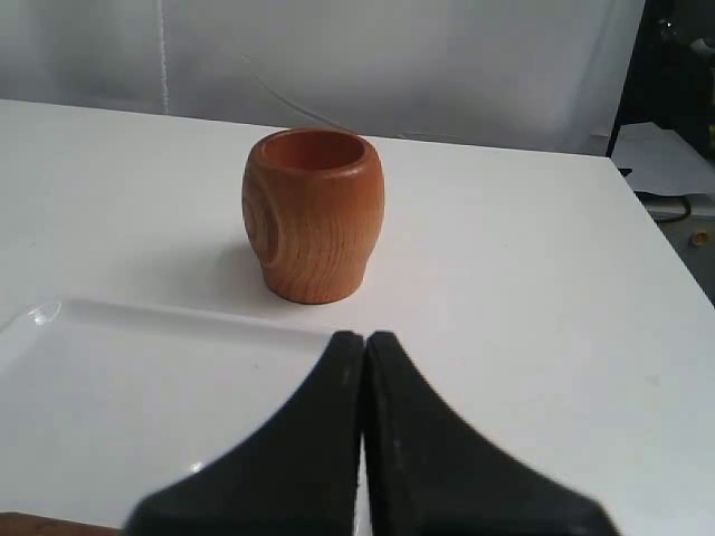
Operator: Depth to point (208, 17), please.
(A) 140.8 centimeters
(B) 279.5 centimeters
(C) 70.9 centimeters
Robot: C
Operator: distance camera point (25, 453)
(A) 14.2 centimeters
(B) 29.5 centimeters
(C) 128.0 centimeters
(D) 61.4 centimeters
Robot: B
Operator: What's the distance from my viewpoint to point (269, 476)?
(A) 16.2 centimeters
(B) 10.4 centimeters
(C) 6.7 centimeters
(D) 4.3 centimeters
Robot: C
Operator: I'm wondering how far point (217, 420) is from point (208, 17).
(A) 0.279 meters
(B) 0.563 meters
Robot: B
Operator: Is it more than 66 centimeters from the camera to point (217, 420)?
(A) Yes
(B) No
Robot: B
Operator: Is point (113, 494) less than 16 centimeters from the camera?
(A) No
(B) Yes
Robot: A
